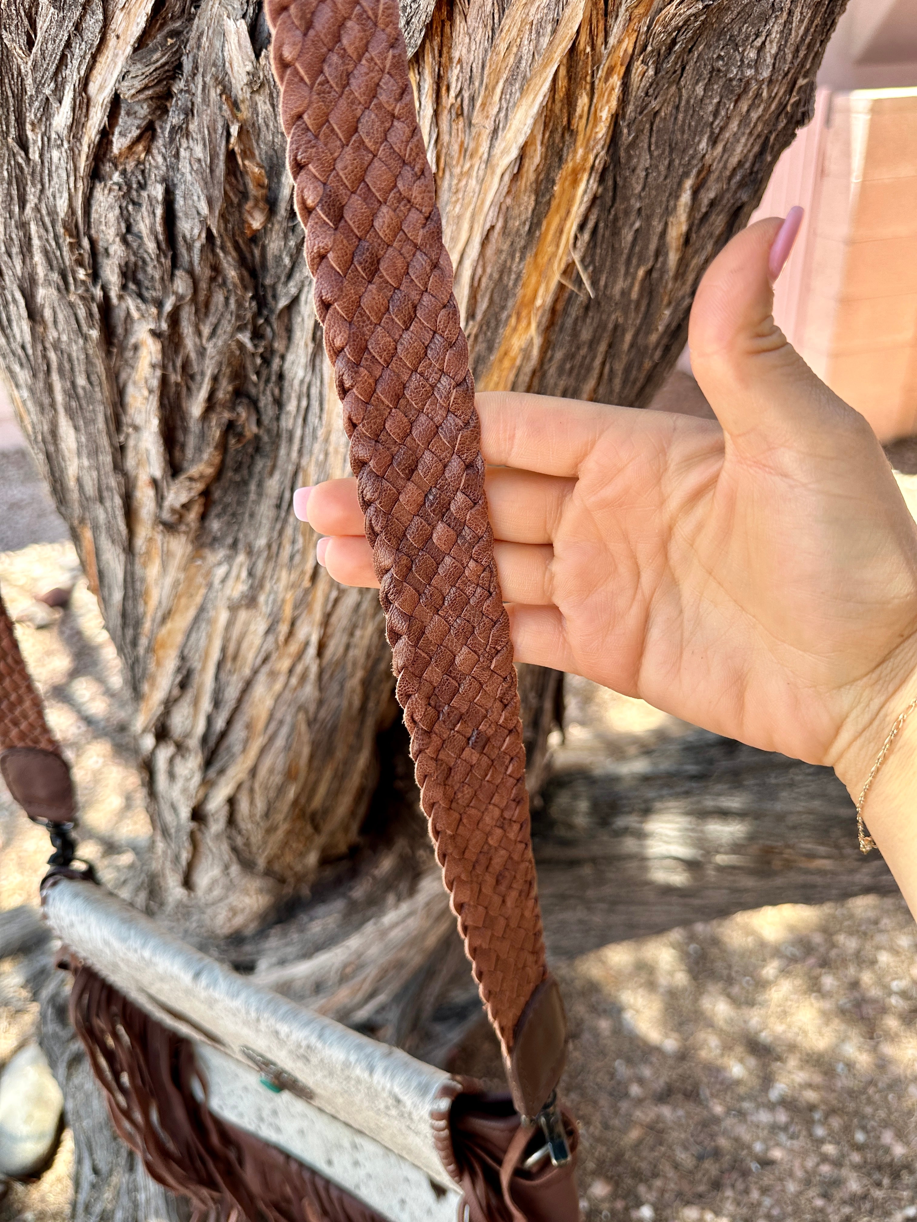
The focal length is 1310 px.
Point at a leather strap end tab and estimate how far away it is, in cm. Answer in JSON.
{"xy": [538, 1049], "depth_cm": 43.3}
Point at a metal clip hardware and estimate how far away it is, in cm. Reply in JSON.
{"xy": [550, 1135], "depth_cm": 44.0}
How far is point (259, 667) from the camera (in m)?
0.536
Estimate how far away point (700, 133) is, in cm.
42.3
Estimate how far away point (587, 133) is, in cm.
41.8
